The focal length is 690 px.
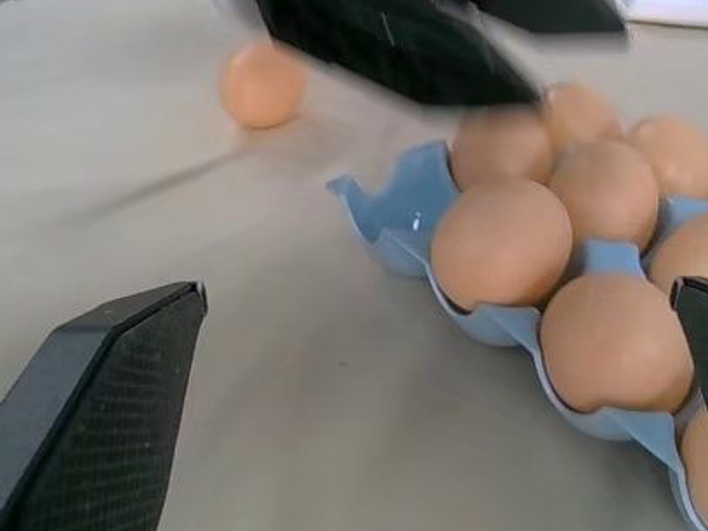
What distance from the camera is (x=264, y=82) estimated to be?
1.064 feet

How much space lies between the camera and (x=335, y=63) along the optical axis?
19.0 centimetres

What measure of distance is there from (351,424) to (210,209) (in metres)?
0.124

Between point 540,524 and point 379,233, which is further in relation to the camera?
point 379,233

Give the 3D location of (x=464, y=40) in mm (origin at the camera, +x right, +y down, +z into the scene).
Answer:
(28, -57, 170)

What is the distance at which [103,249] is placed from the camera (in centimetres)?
26.7

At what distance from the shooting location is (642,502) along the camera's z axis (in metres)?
0.184

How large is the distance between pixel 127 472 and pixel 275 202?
225 millimetres

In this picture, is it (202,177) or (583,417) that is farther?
(202,177)

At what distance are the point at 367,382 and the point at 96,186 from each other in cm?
15.7

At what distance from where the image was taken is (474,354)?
0.229 metres

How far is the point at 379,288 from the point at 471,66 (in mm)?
103

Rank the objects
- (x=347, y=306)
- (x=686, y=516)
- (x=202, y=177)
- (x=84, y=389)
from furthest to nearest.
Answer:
1. (x=202, y=177)
2. (x=347, y=306)
3. (x=686, y=516)
4. (x=84, y=389)

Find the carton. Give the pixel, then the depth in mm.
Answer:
[384, 205], 263 mm

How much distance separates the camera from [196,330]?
0.099 metres

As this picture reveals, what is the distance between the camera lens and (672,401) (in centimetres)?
17.8

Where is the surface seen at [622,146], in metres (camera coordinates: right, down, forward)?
(0.097, -0.043, 0.241)

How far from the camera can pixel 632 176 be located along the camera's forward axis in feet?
0.762
